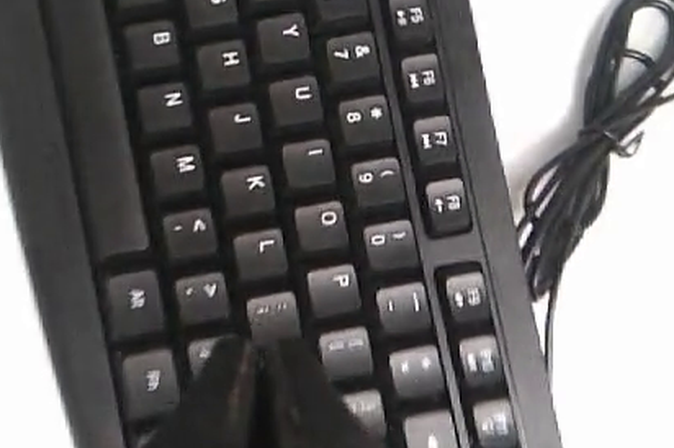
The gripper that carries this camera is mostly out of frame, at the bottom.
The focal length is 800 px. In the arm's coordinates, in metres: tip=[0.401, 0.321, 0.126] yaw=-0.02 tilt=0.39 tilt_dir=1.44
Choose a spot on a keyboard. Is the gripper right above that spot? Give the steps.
Keyboard: at (236, 79)
Where the gripper would land: (228, 334)
Gap right in the image ≈ -0.001 m
Gap up in the image ≈ 0.077 m
Image right, in the arm's axes = (cos(yaw), sin(yaw)) = (cos(-0.02), sin(-0.02)) = (1.000, -0.020)
Image up, in the arm's axes = (-sin(yaw), cos(yaw)) = (0.020, 1.000)
Move = gap right · image right + gap up · image up = -0.001 · (1.000, -0.020) + 0.077 · (0.020, 1.000) = (0.001, 0.077) m
Target = tip + move = (0.401, 0.321) + (0.001, 0.077) = (0.402, 0.398) m
Length of the move = √(0.001² + 0.077²) = 0.077 m
Lined up (within 0.02 m)? 0.077 ≥ 0.02, so no
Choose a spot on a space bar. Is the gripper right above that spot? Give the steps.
Space bar: at (76, 17)
Where the gripper would land: (228, 334)
Gap right in the image ≈ -0.047 m
Gap up in the image ≈ 0.093 m
Image right, in the arm's axes = (cos(yaw), sin(yaw)) = (cos(-0.02), sin(-0.02)) = (1.000, -0.020)
Image up, in the arm's axes = (-sin(yaw), cos(yaw)) = (0.020, 1.000)
Move = gap right · image right + gap up · image up = -0.047 · (1.000, -0.020) + 0.093 · (0.020, 1.000) = (-0.045, 0.094) m
Target = tip + move = (0.401, 0.321) + (-0.045, 0.094) = (0.356, 0.415) m
Length of the move = √((-0.045)² + 0.094²) = 0.104 m
Lined up (within 0.02 m)? 0.104 ≥ 0.02, so no
